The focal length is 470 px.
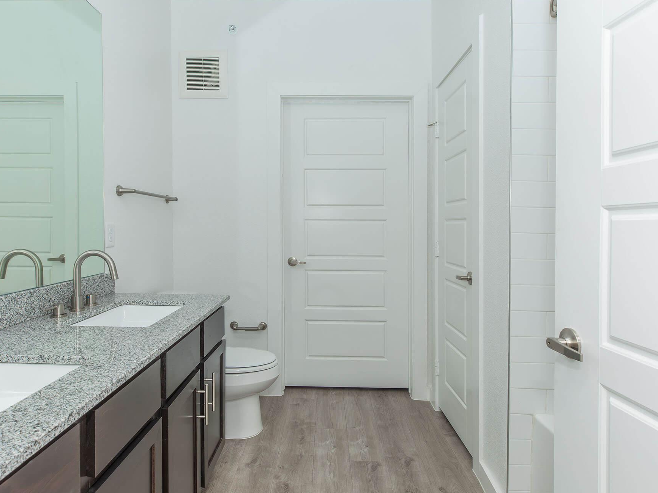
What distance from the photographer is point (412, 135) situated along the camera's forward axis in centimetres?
304

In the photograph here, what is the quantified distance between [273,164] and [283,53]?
0.71m

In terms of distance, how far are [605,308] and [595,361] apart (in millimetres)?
113

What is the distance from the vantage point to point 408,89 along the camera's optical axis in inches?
119

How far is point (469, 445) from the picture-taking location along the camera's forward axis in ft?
7.36

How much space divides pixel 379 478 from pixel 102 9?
2412mm

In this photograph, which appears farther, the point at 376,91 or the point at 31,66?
the point at 376,91

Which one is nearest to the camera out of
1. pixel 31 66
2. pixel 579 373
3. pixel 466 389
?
pixel 579 373

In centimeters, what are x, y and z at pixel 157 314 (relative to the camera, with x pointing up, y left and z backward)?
(-28, 70, -186)

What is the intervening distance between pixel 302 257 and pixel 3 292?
1.95 meters

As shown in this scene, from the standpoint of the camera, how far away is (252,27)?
3.00 m

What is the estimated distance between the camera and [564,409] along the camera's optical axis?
109 centimetres

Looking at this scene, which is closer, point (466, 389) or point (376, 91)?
point (466, 389)

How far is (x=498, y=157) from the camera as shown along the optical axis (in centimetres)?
182

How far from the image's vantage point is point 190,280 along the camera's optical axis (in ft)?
9.93

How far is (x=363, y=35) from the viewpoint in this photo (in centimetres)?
302

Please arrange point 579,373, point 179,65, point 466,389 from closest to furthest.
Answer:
point 579,373 → point 466,389 → point 179,65

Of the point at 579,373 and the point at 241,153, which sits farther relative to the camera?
the point at 241,153

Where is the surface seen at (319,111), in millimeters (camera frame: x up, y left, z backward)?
(895, 66, -3109)

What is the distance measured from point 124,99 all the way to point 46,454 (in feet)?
6.41

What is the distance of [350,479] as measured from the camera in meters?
2.03

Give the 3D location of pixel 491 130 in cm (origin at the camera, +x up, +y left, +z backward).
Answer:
(46, -64, -189)

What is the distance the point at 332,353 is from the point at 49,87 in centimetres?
227
